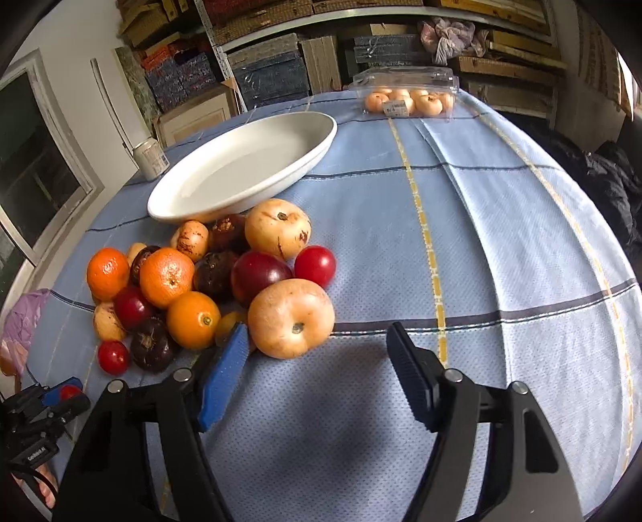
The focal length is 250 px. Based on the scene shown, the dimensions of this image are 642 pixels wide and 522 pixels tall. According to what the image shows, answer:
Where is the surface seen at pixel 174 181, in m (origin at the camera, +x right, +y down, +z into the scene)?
(-0.210, -0.121, 0.304)

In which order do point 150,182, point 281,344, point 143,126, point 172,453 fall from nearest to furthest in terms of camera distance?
point 172,453 < point 281,344 < point 150,182 < point 143,126

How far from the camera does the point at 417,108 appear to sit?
0.304m

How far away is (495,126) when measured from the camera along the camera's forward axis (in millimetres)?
251

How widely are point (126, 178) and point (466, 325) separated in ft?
5.621

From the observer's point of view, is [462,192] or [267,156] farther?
[267,156]

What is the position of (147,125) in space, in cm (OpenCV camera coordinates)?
(-113.5, -92.6, 115.9)

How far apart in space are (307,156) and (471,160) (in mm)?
178

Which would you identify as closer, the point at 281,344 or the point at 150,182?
the point at 281,344

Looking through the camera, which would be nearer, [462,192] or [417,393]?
[417,393]

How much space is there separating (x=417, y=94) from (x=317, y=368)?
1.368 feet

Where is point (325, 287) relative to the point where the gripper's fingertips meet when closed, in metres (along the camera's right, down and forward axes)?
(0.004, -0.022, 0.027)

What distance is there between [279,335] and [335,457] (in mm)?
70

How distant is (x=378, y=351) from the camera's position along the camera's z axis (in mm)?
125

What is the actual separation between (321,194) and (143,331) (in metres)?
0.194

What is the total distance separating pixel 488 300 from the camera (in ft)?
0.403

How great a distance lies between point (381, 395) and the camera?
0.359 feet

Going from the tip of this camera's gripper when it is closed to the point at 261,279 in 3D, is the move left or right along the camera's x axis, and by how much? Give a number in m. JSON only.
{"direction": "left", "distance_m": 0.033}

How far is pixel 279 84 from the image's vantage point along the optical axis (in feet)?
3.489

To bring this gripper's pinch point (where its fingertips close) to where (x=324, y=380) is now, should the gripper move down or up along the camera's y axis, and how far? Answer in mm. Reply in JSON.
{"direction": "down", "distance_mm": 25}

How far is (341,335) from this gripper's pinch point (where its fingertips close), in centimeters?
1.5

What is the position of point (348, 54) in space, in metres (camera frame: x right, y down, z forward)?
(0.168, -1.118, 0.953)

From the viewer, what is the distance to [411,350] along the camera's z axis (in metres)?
0.087

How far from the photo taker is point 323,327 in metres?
0.122

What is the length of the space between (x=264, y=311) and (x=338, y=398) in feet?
0.194

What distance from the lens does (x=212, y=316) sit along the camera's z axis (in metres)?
0.136

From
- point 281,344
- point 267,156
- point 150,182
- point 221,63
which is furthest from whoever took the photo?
point 221,63
